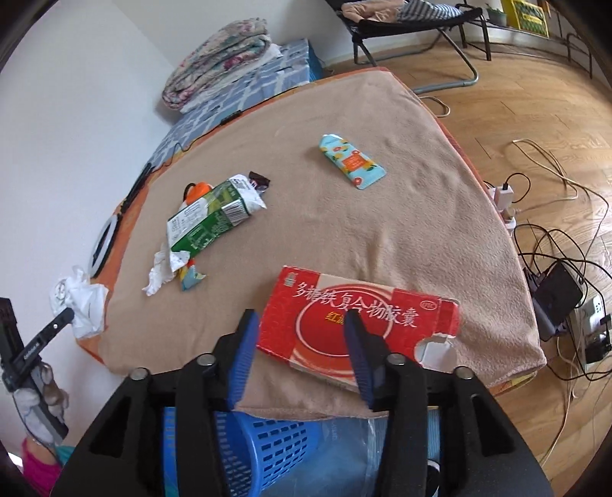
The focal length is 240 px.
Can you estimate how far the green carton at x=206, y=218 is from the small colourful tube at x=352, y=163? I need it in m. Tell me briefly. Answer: Straight line: 0.179 meters.
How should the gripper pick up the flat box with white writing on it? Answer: Grip it gently by opposite edges so the thin box isn't crushed.
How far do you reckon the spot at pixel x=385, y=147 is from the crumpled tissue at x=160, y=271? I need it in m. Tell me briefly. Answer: About 0.338 meters.
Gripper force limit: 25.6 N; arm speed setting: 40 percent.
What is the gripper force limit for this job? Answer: The gripper force limit is 25.6 N.
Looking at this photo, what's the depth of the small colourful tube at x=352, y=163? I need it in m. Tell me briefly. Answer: Approximately 0.253 meters.
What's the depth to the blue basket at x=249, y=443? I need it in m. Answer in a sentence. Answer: It's 0.206 meters away.
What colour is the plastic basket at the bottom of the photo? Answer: The basket is blue.
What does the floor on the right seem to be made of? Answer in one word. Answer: Wood
